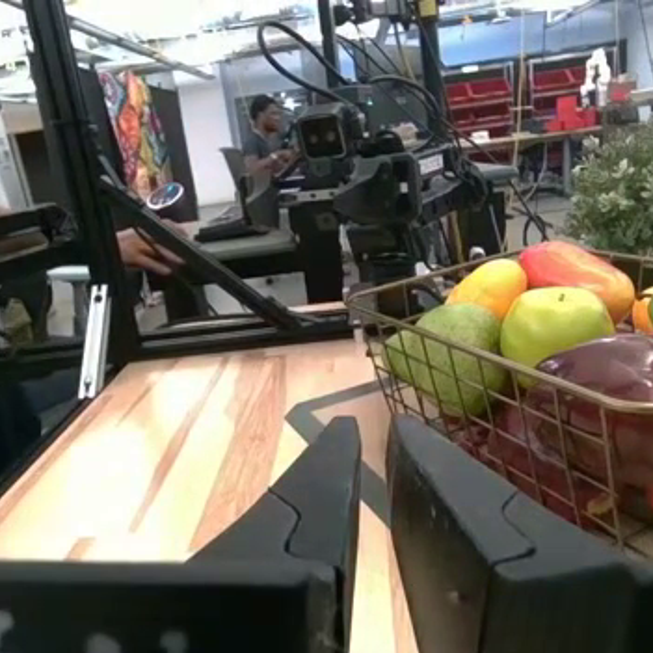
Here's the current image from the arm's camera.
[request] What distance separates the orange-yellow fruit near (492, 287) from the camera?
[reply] Around 40.6 cm.
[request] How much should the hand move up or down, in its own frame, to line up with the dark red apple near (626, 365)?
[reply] Down by 6.0 cm.
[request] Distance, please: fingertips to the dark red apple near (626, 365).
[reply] Around 23.4 cm.
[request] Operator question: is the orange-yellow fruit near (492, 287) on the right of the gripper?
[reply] Yes.
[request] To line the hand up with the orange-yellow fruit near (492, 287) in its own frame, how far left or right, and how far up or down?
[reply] Right by 11.0 cm / down by 5.5 cm.
